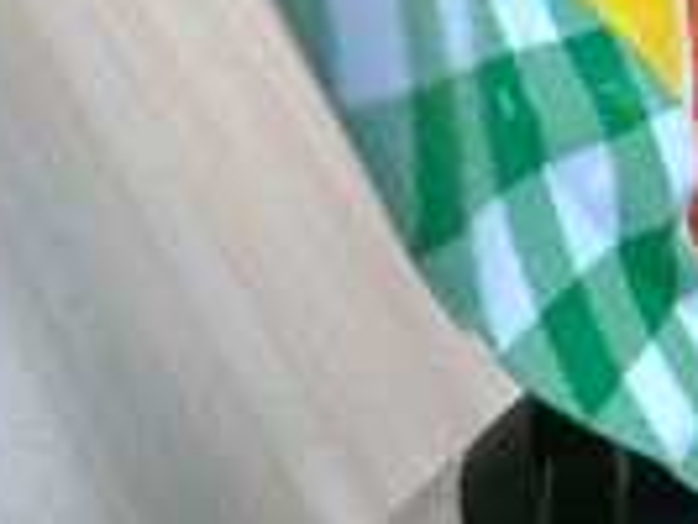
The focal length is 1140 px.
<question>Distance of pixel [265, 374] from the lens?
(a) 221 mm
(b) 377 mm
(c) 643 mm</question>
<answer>a</answer>
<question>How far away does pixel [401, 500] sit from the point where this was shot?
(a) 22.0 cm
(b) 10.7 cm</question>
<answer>a</answer>
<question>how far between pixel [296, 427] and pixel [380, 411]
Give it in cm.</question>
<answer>2.1 cm</answer>
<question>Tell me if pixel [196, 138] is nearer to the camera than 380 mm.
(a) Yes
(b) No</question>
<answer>a</answer>
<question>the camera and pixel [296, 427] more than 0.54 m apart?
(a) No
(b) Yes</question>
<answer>a</answer>
